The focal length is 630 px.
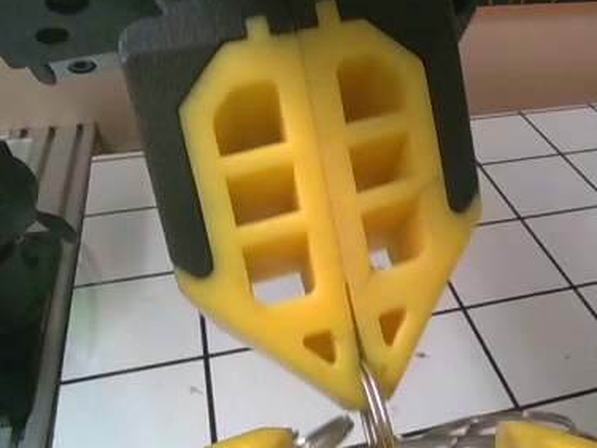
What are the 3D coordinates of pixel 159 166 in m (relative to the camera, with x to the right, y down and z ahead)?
(-0.020, -0.009, 0.097)

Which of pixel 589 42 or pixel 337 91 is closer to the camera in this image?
pixel 337 91

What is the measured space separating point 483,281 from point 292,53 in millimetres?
449

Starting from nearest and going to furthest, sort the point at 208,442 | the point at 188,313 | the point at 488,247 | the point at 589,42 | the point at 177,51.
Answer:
the point at 177,51 < the point at 208,442 < the point at 188,313 < the point at 488,247 < the point at 589,42

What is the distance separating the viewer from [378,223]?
0.10 meters

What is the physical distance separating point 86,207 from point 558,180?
471 millimetres

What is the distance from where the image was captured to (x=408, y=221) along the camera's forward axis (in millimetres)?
106

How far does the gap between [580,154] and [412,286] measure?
25.35 inches

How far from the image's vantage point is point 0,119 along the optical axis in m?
0.74

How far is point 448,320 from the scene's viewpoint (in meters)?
0.48

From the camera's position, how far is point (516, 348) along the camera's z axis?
453 mm

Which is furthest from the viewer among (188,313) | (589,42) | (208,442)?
(589,42)

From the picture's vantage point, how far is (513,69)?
795 millimetres

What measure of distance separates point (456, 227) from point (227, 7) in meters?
0.05

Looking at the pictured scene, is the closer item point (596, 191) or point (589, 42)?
point (596, 191)

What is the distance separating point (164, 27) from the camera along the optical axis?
96 mm

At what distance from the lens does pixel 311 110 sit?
0.10m

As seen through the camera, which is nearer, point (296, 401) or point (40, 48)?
point (40, 48)

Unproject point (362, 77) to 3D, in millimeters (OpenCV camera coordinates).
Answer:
(11, -24, 103)

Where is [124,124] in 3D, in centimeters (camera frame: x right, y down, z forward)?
(-20.1, -11.6, 76.5)

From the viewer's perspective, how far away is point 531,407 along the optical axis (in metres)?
0.41

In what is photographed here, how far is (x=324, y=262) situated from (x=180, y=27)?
42 millimetres

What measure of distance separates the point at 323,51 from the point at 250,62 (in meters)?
0.01
